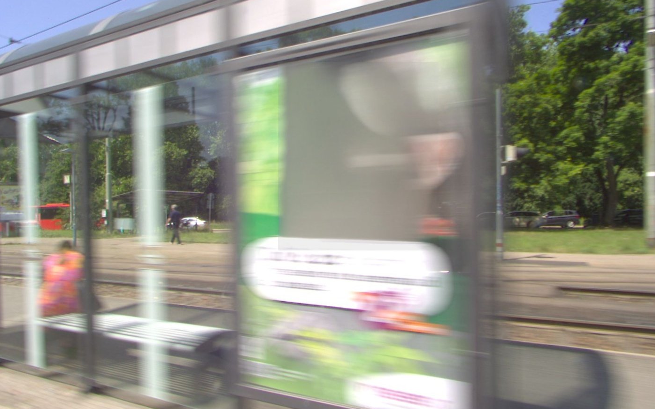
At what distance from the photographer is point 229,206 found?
263 centimetres

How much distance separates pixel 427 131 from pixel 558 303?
6.25 metres

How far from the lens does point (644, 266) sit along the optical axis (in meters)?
12.0

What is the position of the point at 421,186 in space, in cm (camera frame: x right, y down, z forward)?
(43, -8, 218)

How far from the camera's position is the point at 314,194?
7.93 feet

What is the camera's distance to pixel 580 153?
1294 inches

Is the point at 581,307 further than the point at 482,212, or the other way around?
the point at 581,307

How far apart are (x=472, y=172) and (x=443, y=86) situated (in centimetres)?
41

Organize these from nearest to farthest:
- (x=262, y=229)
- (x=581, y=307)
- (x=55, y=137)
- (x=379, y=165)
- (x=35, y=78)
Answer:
(x=379, y=165), (x=262, y=229), (x=35, y=78), (x=55, y=137), (x=581, y=307)

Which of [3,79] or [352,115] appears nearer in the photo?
[352,115]

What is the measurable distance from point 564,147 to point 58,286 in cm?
3174

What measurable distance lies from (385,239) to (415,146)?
44cm

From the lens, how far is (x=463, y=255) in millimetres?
2056

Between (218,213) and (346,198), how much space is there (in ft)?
207

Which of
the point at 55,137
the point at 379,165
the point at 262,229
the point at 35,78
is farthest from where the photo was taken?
the point at 55,137

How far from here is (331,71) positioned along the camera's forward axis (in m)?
2.37

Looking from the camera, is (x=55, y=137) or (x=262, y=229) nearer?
(x=262, y=229)

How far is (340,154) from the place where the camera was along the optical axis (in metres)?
2.35

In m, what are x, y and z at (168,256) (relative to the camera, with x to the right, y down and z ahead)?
(-5.61, 1.78, 15.83)

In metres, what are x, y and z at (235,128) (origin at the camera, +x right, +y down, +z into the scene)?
(-0.52, -0.41, 2.57)

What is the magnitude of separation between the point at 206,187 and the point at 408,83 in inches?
2408

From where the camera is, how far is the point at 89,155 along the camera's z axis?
327 centimetres

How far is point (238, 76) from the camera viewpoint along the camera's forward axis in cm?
256
